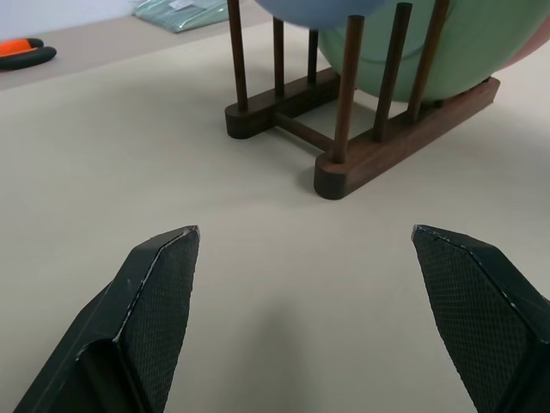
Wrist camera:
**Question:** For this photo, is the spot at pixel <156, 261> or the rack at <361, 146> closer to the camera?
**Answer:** the spot at pixel <156, 261>

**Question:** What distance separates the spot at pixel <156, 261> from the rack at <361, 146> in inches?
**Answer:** roughly 6.8 in

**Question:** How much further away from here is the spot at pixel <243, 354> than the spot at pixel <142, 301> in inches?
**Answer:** roughly 2.3 in

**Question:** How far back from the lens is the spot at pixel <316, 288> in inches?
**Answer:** roughly 5.8 in

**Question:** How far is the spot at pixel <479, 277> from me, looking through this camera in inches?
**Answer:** roughly 2.8 in

